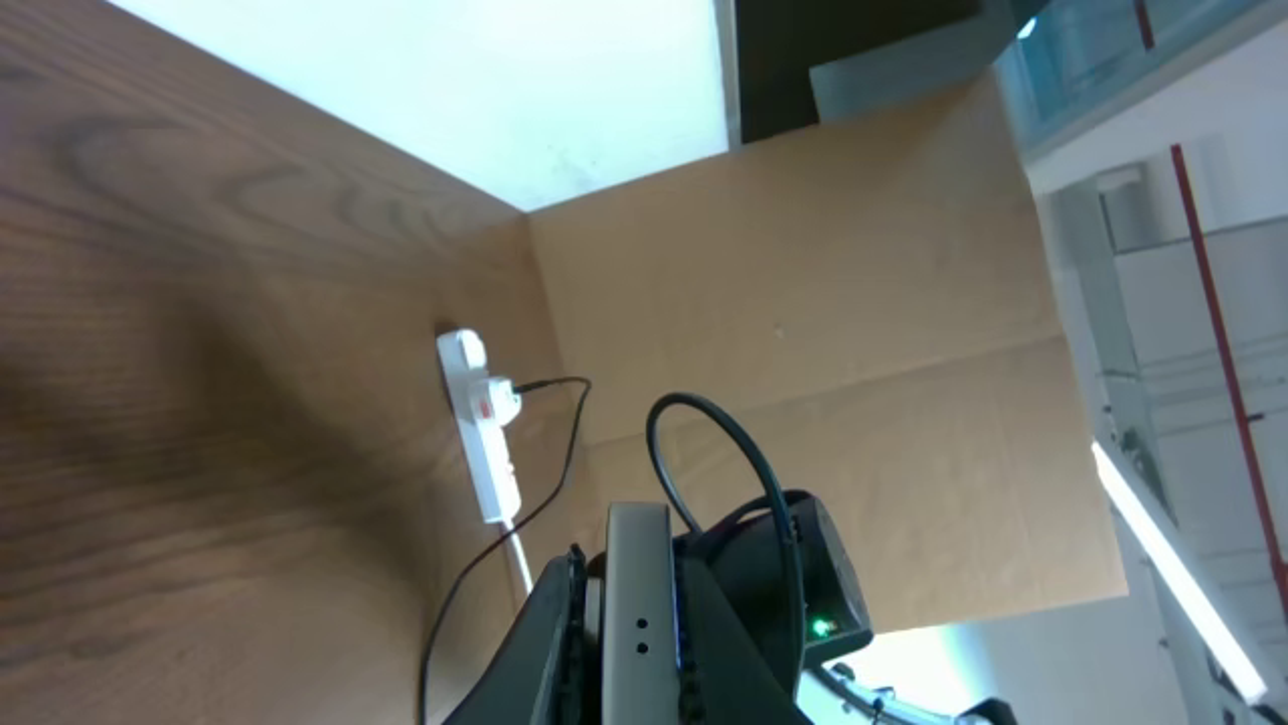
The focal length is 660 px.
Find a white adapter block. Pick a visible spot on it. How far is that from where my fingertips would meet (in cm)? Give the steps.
Where the fingertips would meet: at (642, 595), depth: about 9.5 cm
White adapter block: at (486, 399), depth: about 68.1 cm
Ahead = object depth - fingertip depth = 68.1 - 9.5 = 58.6 cm
Right of the fingertips: about -16.9 cm
Down from the fingertips: about 0.4 cm
Straight-line distance = sqrt(ahead^2 + right^2 + down^2) = sqrt(58.6^2 + (-16.9)^2 + 0.4^2) = 61.0 cm
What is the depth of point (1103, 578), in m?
0.988
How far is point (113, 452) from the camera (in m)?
0.323
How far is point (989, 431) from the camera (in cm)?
101.1
